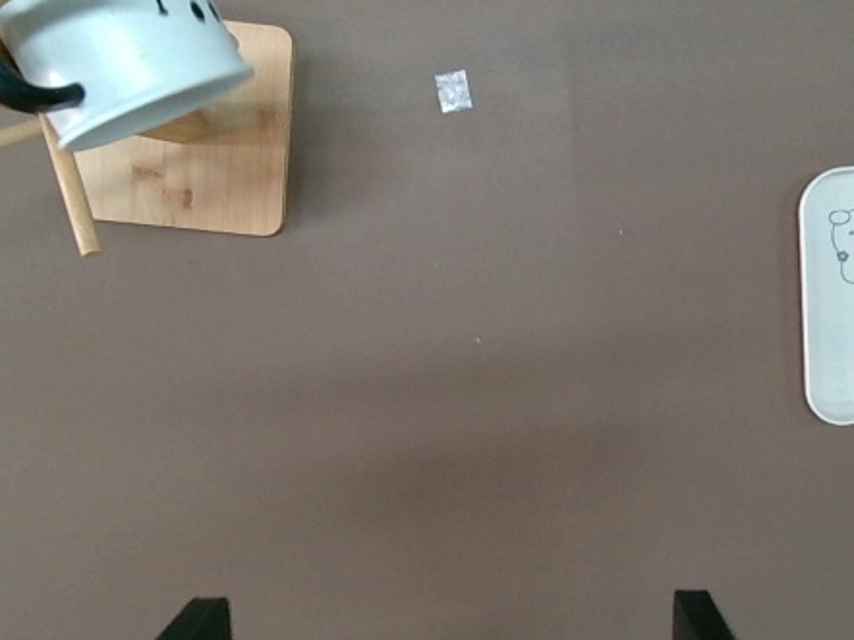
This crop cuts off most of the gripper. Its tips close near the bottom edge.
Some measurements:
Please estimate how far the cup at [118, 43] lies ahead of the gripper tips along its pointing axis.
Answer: Roughly 154 mm ahead of the tips.
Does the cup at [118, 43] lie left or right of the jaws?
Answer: My answer: left.
